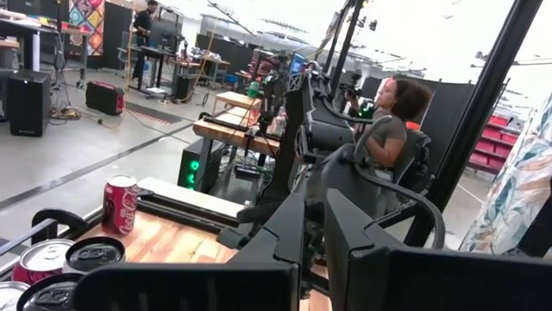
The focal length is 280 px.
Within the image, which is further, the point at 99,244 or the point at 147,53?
the point at 147,53

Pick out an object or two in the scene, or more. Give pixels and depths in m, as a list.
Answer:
- lone red can (119, 205): 0.591 m

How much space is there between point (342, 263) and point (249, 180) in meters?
2.894

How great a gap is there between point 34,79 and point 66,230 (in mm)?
3225

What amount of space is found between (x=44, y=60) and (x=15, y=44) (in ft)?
3.311

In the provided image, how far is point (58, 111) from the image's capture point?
358.8 cm

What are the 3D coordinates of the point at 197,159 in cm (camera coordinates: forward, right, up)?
(217.7, -62.8, -1.3)

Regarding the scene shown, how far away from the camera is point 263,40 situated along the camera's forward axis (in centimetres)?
511.6

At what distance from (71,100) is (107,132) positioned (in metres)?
1.292

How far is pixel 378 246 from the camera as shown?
6.2 cm

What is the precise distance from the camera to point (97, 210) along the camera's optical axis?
63.5 cm

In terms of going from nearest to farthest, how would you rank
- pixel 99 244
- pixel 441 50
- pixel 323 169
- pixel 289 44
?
pixel 323 169, pixel 99 244, pixel 441 50, pixel 289 44

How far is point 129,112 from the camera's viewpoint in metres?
4.535

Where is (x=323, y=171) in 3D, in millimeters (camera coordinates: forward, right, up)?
(280, 45, -14)

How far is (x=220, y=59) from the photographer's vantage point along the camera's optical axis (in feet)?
17.347

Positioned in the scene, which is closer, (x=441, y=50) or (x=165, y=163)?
(x=165, y=163)

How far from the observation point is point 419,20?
4403 millimetres

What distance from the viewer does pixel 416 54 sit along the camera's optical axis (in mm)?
4530
